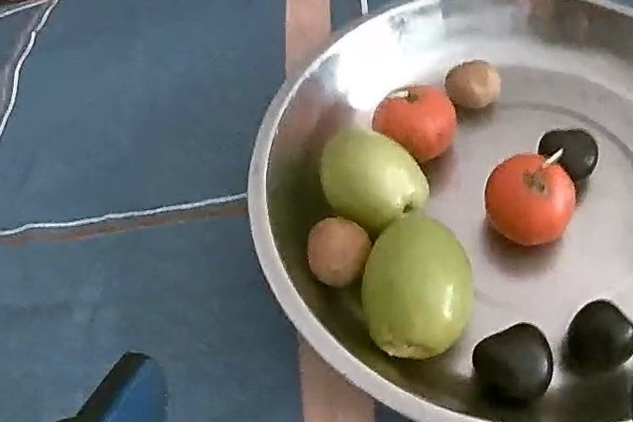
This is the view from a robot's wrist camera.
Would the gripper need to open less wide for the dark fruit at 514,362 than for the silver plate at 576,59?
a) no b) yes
b
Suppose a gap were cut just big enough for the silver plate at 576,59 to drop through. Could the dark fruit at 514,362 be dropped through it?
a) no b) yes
b
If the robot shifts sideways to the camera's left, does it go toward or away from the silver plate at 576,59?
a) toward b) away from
b
